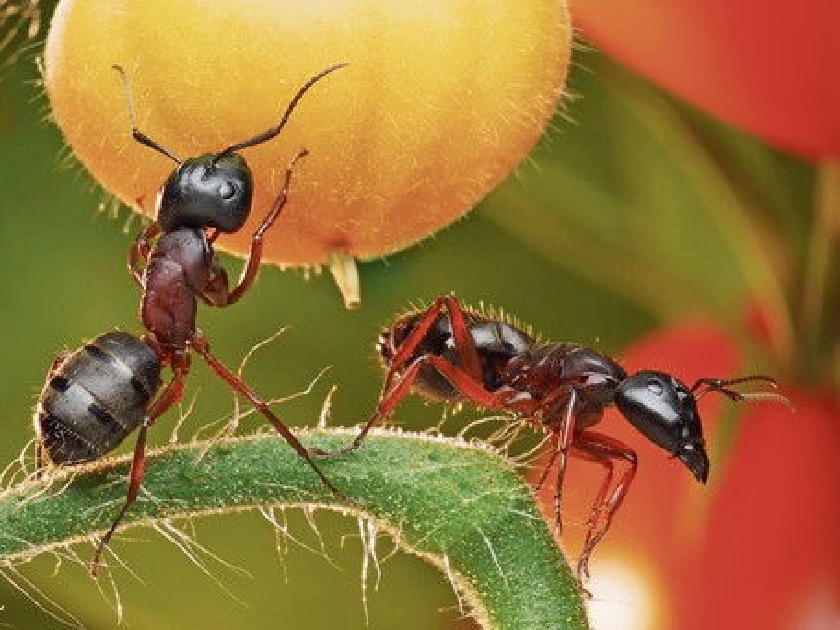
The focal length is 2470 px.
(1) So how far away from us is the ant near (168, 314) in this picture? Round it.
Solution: 7 centimeters.
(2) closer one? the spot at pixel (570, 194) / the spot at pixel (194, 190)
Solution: The spot at pixel (194, 190).
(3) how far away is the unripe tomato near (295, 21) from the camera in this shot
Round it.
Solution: 6 centimeters.
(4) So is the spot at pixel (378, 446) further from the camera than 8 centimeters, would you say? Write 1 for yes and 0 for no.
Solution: 0
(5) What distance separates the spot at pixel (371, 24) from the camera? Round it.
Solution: 7 centimeters.
